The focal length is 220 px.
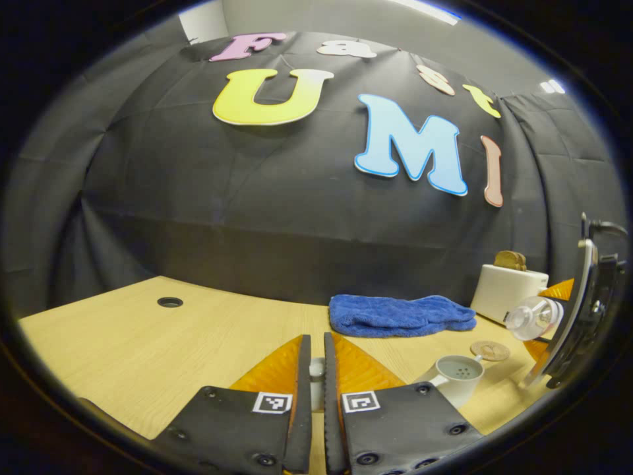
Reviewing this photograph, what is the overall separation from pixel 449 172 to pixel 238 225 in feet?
2.101

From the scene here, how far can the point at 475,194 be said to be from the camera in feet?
1.816

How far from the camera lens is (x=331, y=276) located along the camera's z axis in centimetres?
52.7

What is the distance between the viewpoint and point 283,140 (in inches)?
19.65

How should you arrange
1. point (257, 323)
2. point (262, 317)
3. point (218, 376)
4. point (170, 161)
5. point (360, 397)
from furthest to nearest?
point (170, 161), point (262, 317), point (257, 323), point (218, 376), point (360, 397)

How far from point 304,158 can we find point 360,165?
0.485 feet

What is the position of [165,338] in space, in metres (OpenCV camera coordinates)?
(-0.227, 0.171, 0.220)

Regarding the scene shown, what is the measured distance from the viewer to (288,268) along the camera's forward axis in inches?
20.27

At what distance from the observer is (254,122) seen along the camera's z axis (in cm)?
47.1

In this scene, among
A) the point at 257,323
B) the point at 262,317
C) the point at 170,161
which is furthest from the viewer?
the point at 170,161

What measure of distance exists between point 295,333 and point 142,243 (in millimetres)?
520

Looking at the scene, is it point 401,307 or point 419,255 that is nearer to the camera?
point 401,307

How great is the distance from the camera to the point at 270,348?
0.916ft

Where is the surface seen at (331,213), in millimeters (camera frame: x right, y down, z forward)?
(37, -68, 517)

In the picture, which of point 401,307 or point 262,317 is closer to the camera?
point 262,317

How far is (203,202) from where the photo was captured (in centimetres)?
47.7

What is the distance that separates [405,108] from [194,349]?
87.9cm

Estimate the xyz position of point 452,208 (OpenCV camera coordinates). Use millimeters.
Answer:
(415, -104, 545)

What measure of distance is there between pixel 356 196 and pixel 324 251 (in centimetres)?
18.0

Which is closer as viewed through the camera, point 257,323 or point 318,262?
point 257,323

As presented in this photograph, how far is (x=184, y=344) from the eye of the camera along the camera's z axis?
0.227 m

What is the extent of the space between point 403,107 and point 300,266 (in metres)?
0.666

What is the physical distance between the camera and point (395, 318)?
15.47 inches
